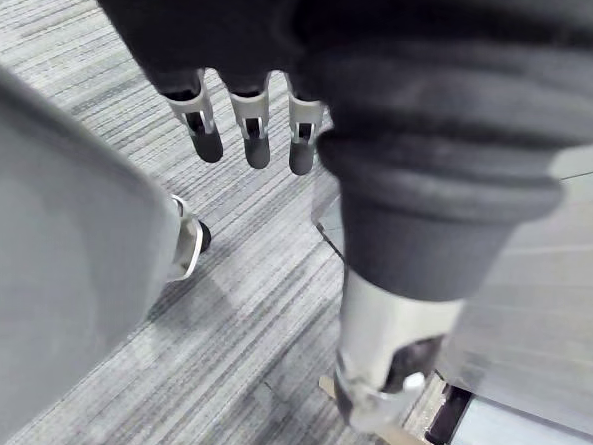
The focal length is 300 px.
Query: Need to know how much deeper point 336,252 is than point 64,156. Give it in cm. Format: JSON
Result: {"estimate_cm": 48.0}
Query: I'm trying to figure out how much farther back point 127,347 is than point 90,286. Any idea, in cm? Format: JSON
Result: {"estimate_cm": 27.1}
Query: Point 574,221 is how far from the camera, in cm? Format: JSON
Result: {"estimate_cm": 25.3}
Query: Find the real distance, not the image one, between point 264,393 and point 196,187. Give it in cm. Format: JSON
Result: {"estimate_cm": 36.5}
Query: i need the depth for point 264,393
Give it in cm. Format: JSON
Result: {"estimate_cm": 50.2}
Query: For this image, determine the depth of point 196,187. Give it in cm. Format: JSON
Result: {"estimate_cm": 51.4}
